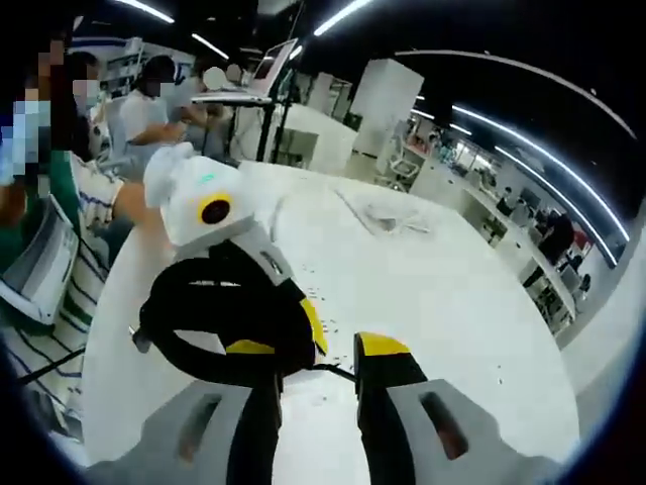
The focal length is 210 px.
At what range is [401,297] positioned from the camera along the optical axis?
33.1 centimetres

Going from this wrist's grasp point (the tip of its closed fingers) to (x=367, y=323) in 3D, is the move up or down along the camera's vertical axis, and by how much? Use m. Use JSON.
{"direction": "down", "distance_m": 0.056}

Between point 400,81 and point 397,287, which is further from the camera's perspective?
point 400,81

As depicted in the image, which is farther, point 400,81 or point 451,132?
point 451,132

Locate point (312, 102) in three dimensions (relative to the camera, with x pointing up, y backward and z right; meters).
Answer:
(3.361, -4.359, -0.208)

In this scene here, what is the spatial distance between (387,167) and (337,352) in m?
3.566

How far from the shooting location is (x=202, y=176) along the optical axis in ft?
0.409

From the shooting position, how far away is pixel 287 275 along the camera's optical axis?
0.182 metres

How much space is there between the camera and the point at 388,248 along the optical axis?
437 millimetres

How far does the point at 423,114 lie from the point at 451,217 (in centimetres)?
510.0

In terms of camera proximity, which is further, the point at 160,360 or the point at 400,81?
the point at 400,81

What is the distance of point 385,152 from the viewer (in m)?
3.533

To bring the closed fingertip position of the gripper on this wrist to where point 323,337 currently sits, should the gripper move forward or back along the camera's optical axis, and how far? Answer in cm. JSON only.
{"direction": "forward", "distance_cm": 3.9}

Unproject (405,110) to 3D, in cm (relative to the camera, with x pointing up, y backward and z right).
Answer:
(287.3, -376.6, 183.9)

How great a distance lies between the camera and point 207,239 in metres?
0.151

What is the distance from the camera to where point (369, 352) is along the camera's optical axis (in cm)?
8.7

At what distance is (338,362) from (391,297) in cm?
15.0

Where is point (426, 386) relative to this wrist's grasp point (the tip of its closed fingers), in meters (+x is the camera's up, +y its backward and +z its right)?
(0.003, 0.071, 0.027)

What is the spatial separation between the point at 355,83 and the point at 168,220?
558.3cm

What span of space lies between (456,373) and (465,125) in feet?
18.805

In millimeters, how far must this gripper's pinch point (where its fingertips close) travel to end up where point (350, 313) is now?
158

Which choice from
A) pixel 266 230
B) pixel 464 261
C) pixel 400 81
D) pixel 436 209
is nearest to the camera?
pixel 266 230

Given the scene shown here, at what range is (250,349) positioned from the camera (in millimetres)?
85

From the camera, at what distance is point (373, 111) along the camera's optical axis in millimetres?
3846

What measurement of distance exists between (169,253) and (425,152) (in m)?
4.395

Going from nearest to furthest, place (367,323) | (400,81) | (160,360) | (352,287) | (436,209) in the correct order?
1. (160,360)
2. (367,323)
3. (352,287)
4. (436,209)
5. (400,81)

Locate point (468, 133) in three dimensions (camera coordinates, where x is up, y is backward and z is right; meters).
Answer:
(2.634, -3.778, 3.594)
